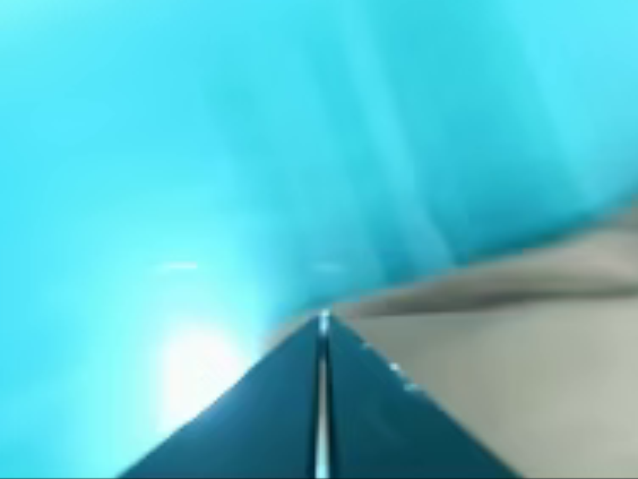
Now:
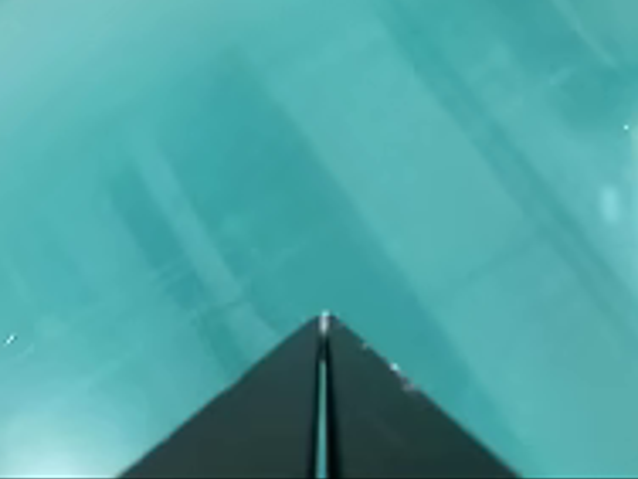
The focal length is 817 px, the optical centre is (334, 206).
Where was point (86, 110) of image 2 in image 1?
[456, 24]
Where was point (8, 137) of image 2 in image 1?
[363, 37]
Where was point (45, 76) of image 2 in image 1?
out of view
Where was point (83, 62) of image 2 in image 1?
out of view
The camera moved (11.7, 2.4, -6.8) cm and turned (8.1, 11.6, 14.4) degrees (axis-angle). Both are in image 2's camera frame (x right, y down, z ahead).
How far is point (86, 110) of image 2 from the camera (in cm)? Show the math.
In image 1: (456, 24)
Lens distortion: small
Without the rotation = (456, 24) rotated by (-8.1, -11.6, -14.4) degrees = (257, 139)
Shift in x = 257 - 86 = 171 px
Pixels from centre = 257 - 334 = -77 px
Depth = (focal length * move right - pixels from centre * move ahead) / shift = (817 * 11.7 - (-77) * (-6.8)) / 171 = (9558.9 - 523.6) / 171 = 9035.3 / 171 = 52.8 cm
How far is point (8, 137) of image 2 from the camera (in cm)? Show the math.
In image 1: (363, 37)
Lens distortion: small
Without the rotation = (363, 37) rotated by (-8.1, -11.6, -14.4) degrees = (170, 171)
Shift in x = 170 - 8 = 162 px
Pixels from centre = 170 - 334 = -164 px
Depth = (focal length * move right - pixels from centre * move ahead) / shift = (817 * 11.7 - (-164) * (-6.8)) / 162 = (9558.9 - 1115.2) / 162 = 8443.7 / 162 = 52.1 cm
